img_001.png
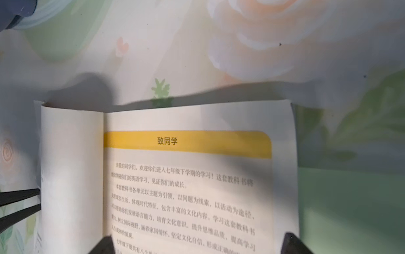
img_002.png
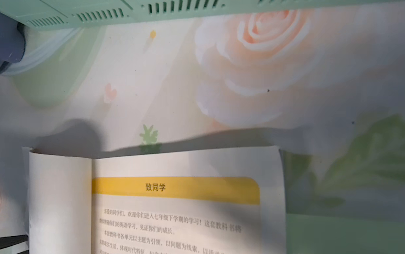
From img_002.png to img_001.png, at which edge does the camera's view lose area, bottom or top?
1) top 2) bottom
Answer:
1) top
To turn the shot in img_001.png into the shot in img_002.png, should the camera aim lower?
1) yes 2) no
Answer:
2) no
